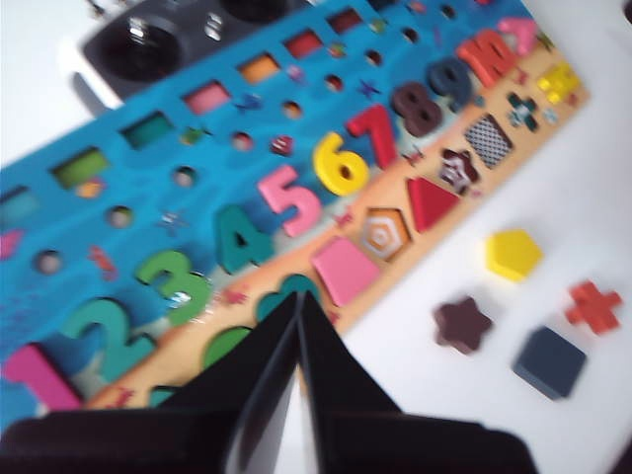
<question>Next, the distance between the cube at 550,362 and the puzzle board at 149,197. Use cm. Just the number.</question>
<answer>24.1</answer>
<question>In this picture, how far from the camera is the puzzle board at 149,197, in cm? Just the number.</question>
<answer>23.4</answer>
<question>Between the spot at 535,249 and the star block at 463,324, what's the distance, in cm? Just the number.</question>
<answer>7.6</answer>
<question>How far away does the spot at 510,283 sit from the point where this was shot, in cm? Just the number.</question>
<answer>29.1</answer>
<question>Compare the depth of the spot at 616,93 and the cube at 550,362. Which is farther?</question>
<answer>spot at 616,93</answer>
